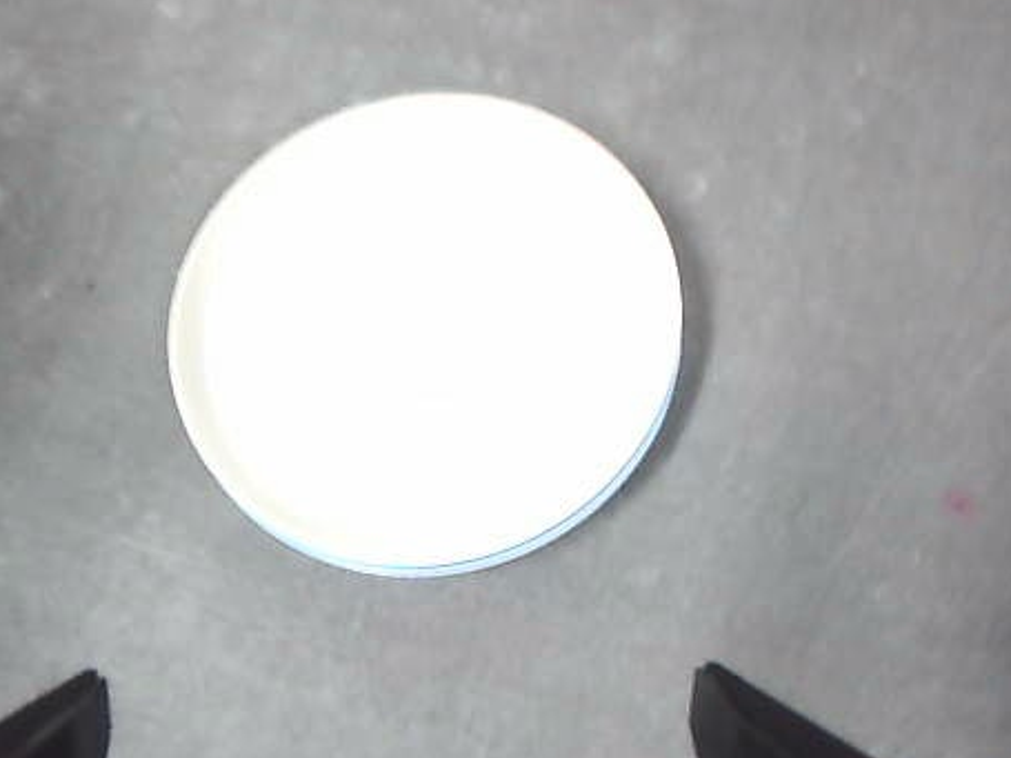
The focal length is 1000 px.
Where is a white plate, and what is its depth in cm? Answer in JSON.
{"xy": [429, 307], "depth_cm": 43.2}
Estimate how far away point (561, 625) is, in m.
0.373
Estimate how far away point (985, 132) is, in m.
0.422
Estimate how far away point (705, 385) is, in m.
0.400
